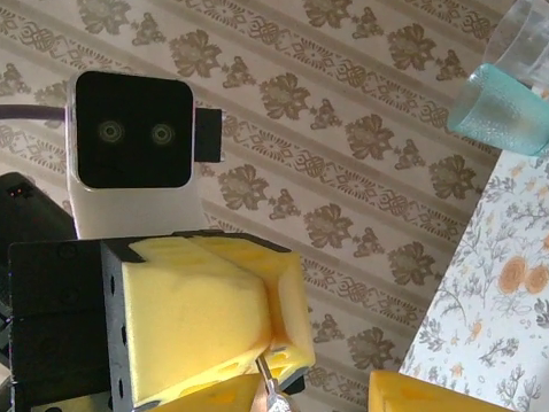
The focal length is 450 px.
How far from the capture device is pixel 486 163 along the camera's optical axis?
64.2cm

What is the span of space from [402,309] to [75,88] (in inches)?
23.30

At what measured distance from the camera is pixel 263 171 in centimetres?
64.8

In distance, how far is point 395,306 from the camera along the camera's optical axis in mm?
653

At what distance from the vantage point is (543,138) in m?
0.451

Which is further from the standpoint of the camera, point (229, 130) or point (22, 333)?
point (229, 130)

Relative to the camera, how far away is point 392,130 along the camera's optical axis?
0.643 m

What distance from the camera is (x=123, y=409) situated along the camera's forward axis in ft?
0.389

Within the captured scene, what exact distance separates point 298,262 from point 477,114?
1.284ft

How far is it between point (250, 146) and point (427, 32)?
0.303 meters

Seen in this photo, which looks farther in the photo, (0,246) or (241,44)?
(241,44)

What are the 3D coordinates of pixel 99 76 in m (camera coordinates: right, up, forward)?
(-0.059, 0.044, 0.159)

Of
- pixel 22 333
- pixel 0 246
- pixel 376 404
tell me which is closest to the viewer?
pixel 376 404

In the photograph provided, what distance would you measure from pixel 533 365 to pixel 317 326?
0.353m

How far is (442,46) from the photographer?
63.7 centimetres

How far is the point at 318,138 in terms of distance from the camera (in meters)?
0.645

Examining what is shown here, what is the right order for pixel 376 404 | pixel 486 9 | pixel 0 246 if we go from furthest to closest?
pixel 486 9 > pixel 0 246 > pixel 376 404

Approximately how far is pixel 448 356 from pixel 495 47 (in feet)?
1.161

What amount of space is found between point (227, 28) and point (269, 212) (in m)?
0.264

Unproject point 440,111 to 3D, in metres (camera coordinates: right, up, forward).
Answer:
(0.242, 0.137, 0.641)

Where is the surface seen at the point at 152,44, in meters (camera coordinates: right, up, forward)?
(-0.168, 0.223, 0.642)

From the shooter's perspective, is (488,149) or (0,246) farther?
(488,149)

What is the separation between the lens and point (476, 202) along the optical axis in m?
0.645
